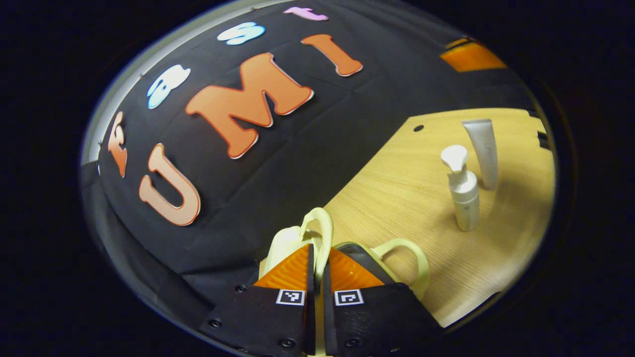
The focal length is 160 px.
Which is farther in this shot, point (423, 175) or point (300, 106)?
point (300, 106)

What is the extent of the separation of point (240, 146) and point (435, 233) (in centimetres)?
63.1

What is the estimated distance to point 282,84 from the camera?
1.551 ft

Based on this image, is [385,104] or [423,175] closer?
[423,175]

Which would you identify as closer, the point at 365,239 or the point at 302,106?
the point at 365,239

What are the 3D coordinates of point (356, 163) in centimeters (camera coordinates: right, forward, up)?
(17.5, 68.8, 9.1)

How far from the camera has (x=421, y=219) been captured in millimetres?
304

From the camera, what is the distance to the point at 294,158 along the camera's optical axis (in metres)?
0.59

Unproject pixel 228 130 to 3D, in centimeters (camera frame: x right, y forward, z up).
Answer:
(-31.0, 46.6, 20.3)

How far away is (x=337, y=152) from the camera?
647mm

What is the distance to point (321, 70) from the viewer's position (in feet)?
1.62

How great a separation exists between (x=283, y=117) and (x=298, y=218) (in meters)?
0.48

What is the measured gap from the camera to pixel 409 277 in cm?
21.2

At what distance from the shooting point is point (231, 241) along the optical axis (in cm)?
59.4

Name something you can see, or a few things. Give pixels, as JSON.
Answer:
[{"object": "white pump bottle", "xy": [464, 196]}, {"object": "white tube", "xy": [484, 148]}]

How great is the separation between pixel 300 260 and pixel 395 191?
1.418 feet

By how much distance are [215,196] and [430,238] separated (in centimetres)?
68.8

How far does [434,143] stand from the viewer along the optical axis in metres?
0.43
